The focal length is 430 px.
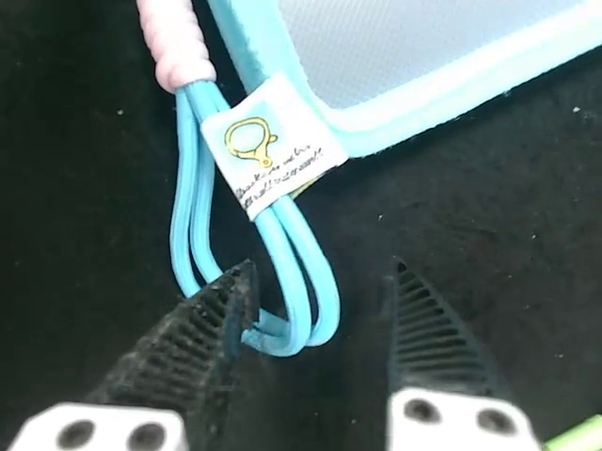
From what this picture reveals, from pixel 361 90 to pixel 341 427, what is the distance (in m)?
0.119

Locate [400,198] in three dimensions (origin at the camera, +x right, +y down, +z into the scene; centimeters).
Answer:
(3.6, -0.7, 14.8)

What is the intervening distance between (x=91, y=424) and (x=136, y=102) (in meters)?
0.094

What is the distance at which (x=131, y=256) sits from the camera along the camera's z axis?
0.455 ft

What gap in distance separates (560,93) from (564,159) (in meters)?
0.023

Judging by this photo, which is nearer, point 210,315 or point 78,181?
point 210,315

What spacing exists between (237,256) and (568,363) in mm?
133

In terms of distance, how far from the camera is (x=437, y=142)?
14.7 cm

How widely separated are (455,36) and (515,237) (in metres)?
0.073

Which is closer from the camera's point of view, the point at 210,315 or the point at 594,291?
the point at 210,315

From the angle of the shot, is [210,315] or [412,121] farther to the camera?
[412,121]

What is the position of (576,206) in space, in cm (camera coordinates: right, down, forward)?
(10.2, -0.5, 15.6)

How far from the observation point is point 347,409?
155 millimetres

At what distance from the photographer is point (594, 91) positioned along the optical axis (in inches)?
5.97

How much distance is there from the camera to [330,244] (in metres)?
0.146

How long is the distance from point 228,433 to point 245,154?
0.100m

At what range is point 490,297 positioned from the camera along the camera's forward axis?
0.513 ft

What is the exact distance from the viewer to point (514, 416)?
76 mm

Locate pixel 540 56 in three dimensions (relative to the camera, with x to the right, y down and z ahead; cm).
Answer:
(8.1, -5.4, 14.1)

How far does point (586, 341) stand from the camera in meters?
0.163

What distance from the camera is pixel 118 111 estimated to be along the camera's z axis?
0.133 m
